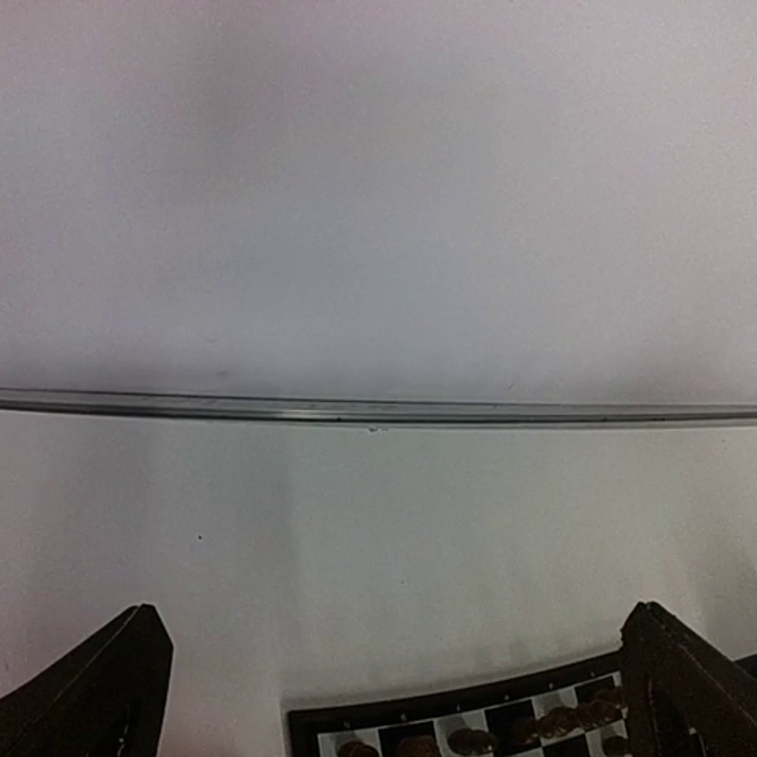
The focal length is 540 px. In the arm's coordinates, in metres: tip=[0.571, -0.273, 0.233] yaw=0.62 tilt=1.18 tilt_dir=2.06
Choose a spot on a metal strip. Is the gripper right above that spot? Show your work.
Metal strip: at (32, 401)
Going straight down, the gripper lands at: (275, 715)
Gap right in the image ≈ -0.206 m
Gap up in the image ≈ 0.181 m
Image right, in the arm's axes = (cos(yaw), sin(yaw)) = (cos(0.62), sin(0.62)) = (0.814, 0.581)
Image up, in the arm's axes = (-sin(yaw), cos(yaw)) = (-0.581, 0.814)
Move = gap right × image right + gap up × image up = -0.206 × (0.814, 0.581) + 0.181 × (-0.581, 0.814) = (-0.273, 0.028) m
Goal = tip + move = (0.571, -0.273) + (-0.273, 0.028) = (0.298, -0.245) m
Length of the move = √((-0.273)² + 0.028²) = 0.274 m
Lined up (within 0.02 m)? 0.274 ≥ 0.02, so no
